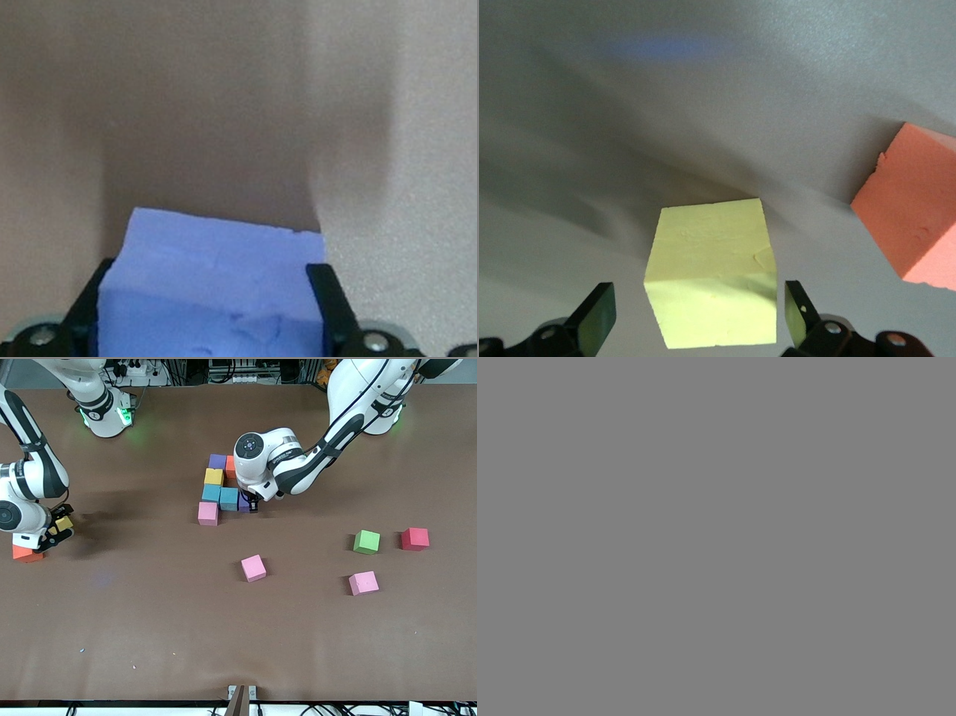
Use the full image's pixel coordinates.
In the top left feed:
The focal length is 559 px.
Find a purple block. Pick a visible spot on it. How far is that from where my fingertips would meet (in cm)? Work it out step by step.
Where the fingertips would meet: pixel (218, 307), depth: about 16.4 cm
Purple block: pixel (207, 336), depth: about 12.3 cm
Ahead = object depth - fingertip depth = 12.3 - 16.4 = -4.1 cm
Right of the fingertips: about 0.0 cm
Down from the fingertips: about -0.9 cm
Distance = sqrt(ahead^2 + right^2 + down^2) = sqrt((-4.1)^2 + 0.0^2 + (-0.9)^2) = 4.2 cm
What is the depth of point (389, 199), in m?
0.180
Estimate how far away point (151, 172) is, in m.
0.186
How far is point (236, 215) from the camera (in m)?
0.185
